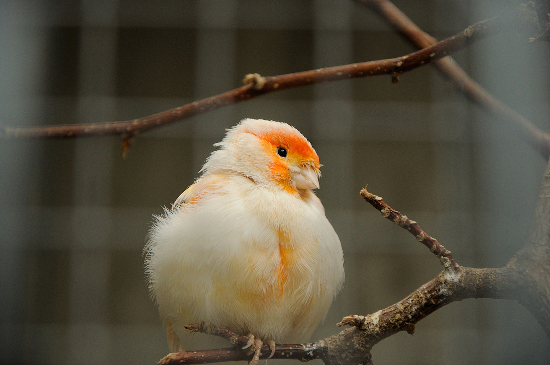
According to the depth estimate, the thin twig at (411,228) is 185 millimeters from the camera.
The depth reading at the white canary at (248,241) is 214 millimeters.
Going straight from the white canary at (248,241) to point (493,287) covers 80 millimeters.
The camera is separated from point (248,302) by 217 millimeters.
